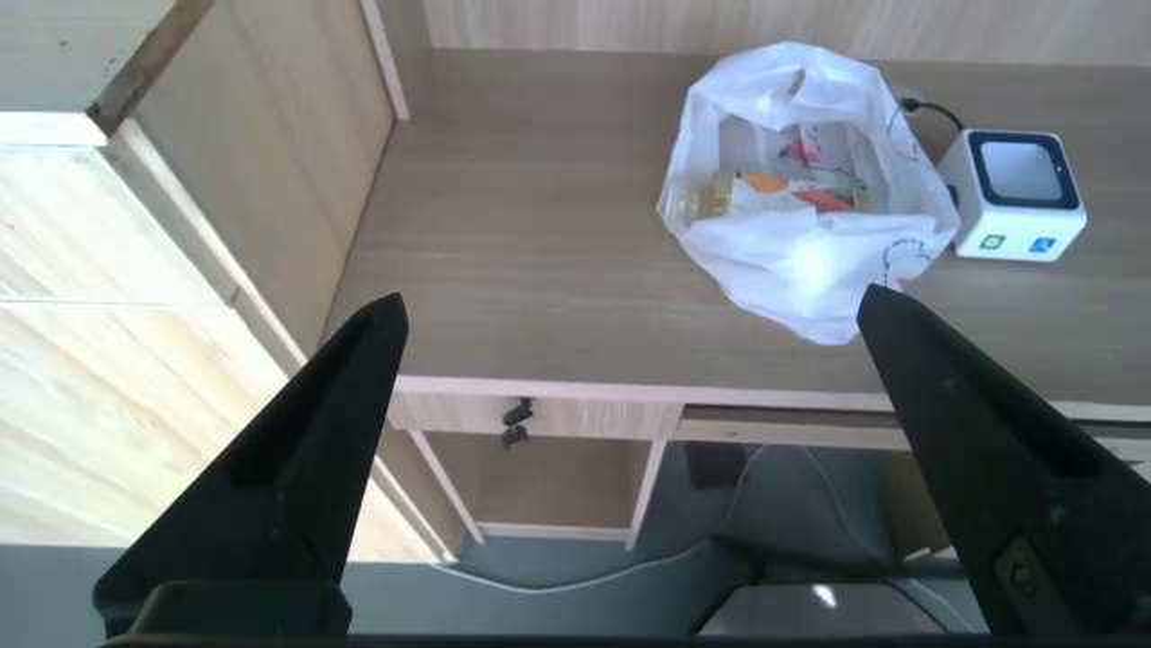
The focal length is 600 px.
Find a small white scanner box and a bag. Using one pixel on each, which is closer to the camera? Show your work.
Small white scanner box: pixel (1004, 168), depth ≈ 54.7 cm
Bag: pixel (774, 233), depth ≈ 45.0 cm
Comparison: 45.0 < 54.7
Closer: bag
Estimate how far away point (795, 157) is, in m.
0.632
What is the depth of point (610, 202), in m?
0.601
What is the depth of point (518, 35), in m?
0.727
